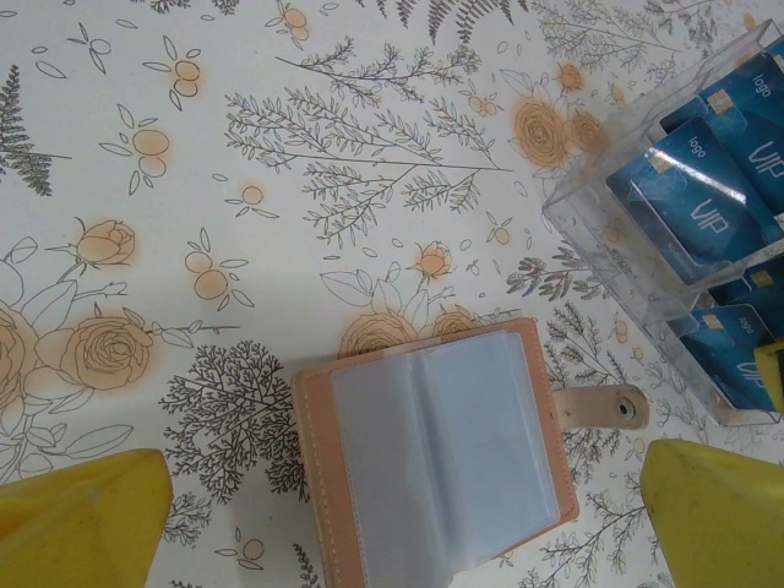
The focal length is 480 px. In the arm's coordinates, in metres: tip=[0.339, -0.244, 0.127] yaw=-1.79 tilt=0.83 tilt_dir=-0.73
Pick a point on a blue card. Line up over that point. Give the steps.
Blue card: at (728, 336)
Spot straight below the gripper: (274, 443)
Gap right in the picture ≈ 0.266 m
Gap up in the picture ≈ 0.054 m
Picture right, in the arm's axes = (cos(yaw), sin(yaw)) = (cos(-1.79), sin(-1.79)) = (-0.217, -0.976)
Picture up, in the arm's axes = (-sin(yaw), cos(yaw)) = (0.976, -0.217)
Move = gap right * picture right + gap up * picture up = 0.266 * (-0.217, -0.976) + 0.054 * (0.976, -0.217) = (-0.005, -0.271) m
Goal = tip + move = (0.339, -0.244) + (-0.005, -0.271) = (0.334, -0.515) m
Distance to move = sqrt((-0.005)^2 + (-0.271)^2) = 0.271 m
Lined up to begin with (within 0.02 m)? 0.271 >= 0.02, so no
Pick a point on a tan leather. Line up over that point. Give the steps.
Tan leather: at (608, 407)
Spot straight below the gripper: (274, 443)
Gap right in the picture ≈ 0.151 m
Gap up in the picture ≈ 0.012 m
Picture right, in the arm's axes = (cos(yaw), sin(yaw)) = (cos(-1.79), sin(-1.79)) = (-0.217, -0.976)
Picture up, in the arm's axes = (-sin(yaw), cos(yaw)) = (0.976, -0.217)
Move = gap right * picture right + gap up * picture up = 0.151 * (-0.217, -0.976) + 0.012 * (0.976, -0.217) = (-0.021, -0.150) m
Goal = tip + move = (0.339, -0.244) + (-0.021, -0.150) = (0.318, -0.394) m
Distance to move = sqrt((-0.021)^2 + (-0.150)^2) = 0.151 m
Lined up to begin with (within 0.02 m)? 0.151 >= 0.02, so no
